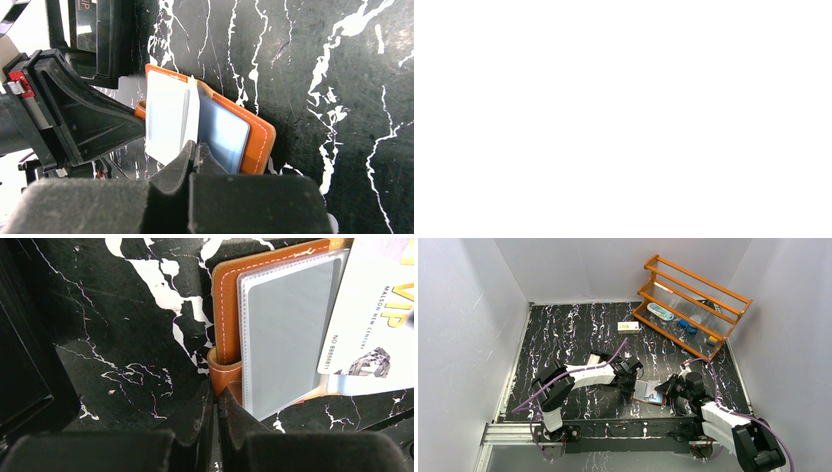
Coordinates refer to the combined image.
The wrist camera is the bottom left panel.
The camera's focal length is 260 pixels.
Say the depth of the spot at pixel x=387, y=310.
Measured from the camera, the spot at pixel x=387, y=310 is 12.4 centimeters away.

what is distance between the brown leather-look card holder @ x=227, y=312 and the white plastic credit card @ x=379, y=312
The real-world distance between the brown leather-look card holder @ x=227, y=312 and the white plastic credit card @ x=379, y=312 is approximately 8.2 centimeters.

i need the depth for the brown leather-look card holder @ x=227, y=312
The z-distance from the camera to the brown leather-look card holder @ x=227, y=312 is 10.9 centimeters.

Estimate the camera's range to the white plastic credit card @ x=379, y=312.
From the lens, the white plastic credit card @ x=379, y=312 is about 12.5 centimeters away.

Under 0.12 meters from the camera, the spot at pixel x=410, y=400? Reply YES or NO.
NO

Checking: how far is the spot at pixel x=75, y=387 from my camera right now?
The spot at pixel x=75, y=387 appears at a camera distance of 13.4 centimeters.

